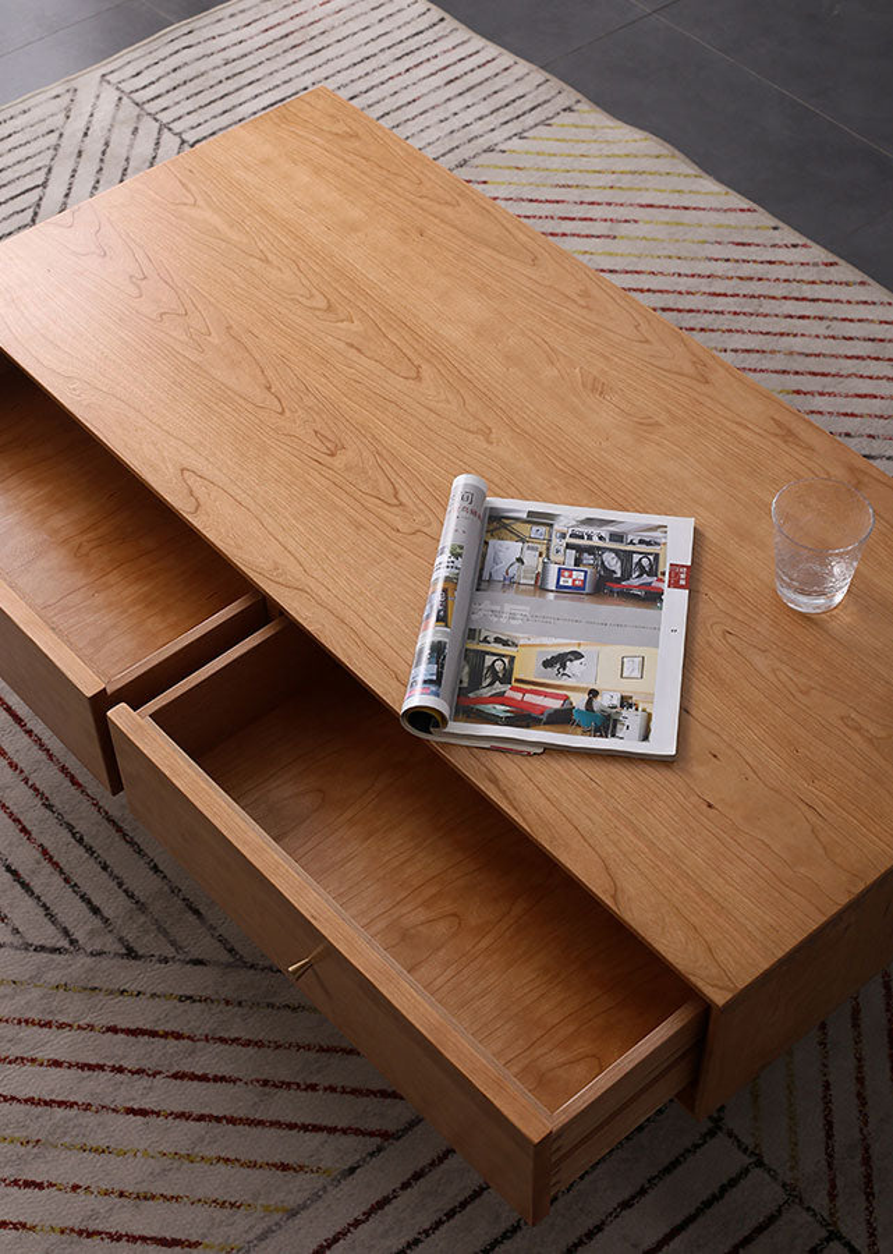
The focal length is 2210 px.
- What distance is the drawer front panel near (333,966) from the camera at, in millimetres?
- The drawer front panel near (333,966) has a depth from the camera of 1674 millimetres.
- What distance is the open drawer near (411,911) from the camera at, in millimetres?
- The open drawer near (411,911) has a depth from the camera of 1782 millimetres.
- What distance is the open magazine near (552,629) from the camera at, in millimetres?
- The open magazine near (552,629) has a depth from the camera of 1816 millimetres.
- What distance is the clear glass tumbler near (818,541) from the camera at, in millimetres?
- The clear glass tumbler near (818,541) has a depth from the camera of 1833 millimetres.
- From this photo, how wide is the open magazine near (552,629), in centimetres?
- The estimated width of the open magazine near (552,629) is 22.0 centimetres.
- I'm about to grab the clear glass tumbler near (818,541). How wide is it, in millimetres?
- A grasp on the clear glass tumbler near (818,541) requires a jaw opening of about 74 millimetres.
